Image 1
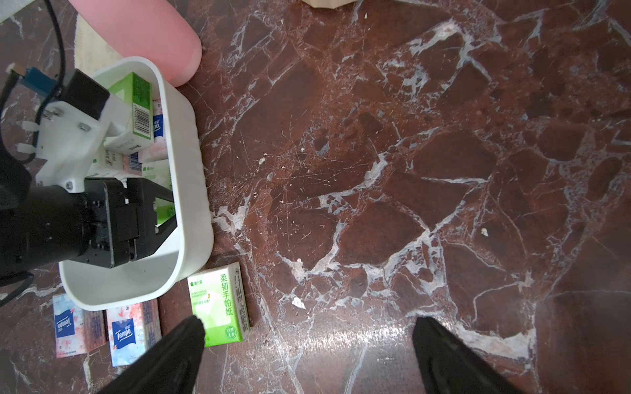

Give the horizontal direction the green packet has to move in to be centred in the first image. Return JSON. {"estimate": "right"}
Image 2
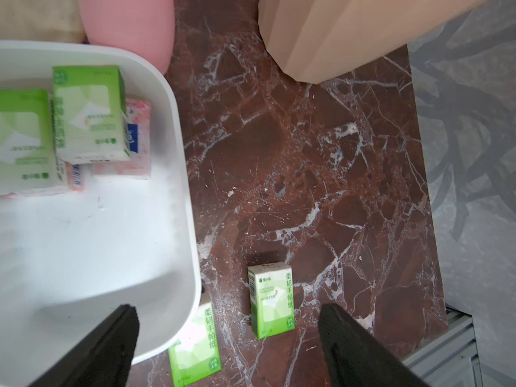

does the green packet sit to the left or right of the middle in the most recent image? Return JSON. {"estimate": "left"}
